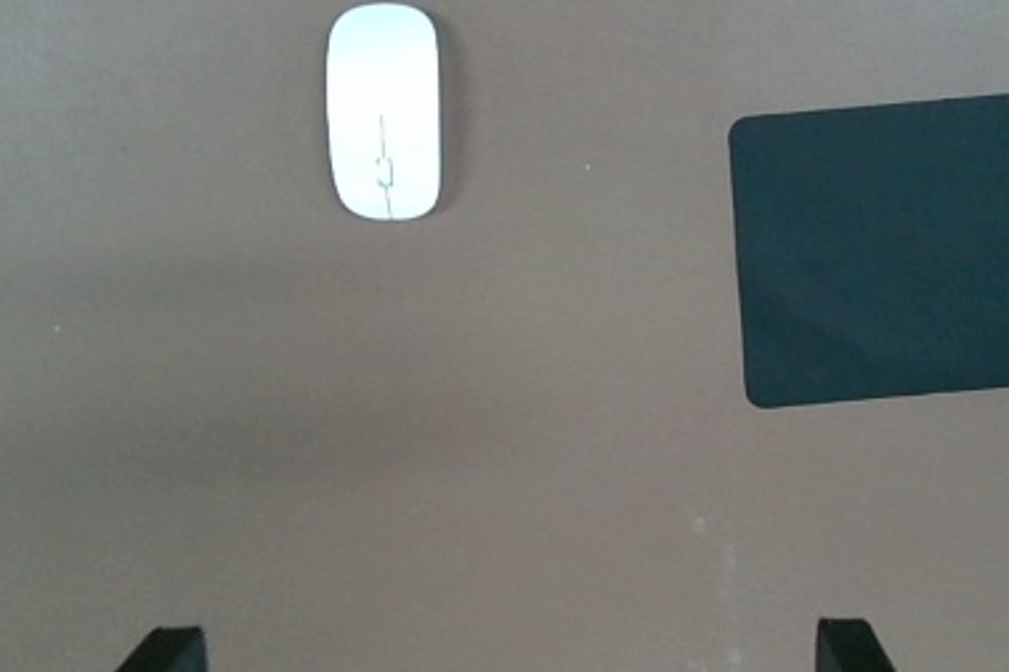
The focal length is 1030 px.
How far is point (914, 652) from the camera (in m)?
0.60
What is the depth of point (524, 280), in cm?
56.3
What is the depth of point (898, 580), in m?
0.59
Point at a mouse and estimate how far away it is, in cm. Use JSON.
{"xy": [381, 49], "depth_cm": 53.0}
